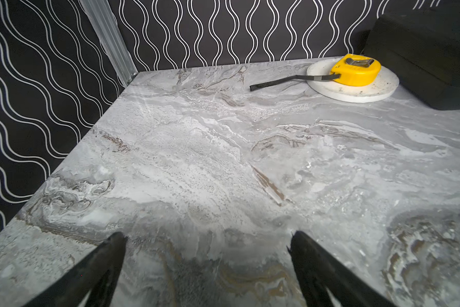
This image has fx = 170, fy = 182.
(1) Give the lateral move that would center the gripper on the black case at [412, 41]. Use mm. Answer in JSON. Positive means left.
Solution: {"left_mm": -285}
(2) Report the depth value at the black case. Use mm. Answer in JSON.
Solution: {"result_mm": 241}
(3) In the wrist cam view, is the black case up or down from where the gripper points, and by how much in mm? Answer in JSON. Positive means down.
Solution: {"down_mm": -100}
